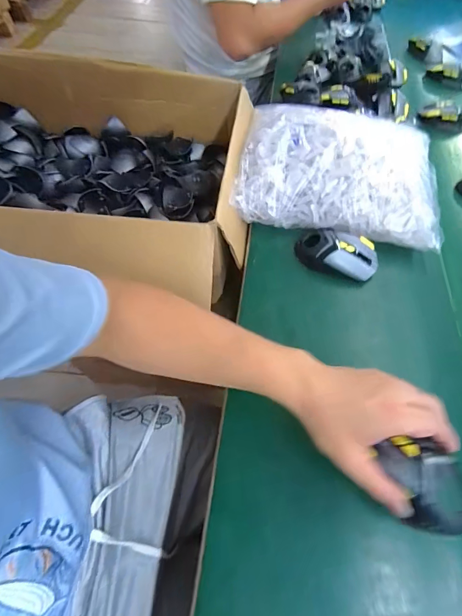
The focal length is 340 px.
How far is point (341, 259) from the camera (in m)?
0.472
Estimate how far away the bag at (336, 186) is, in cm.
54.2
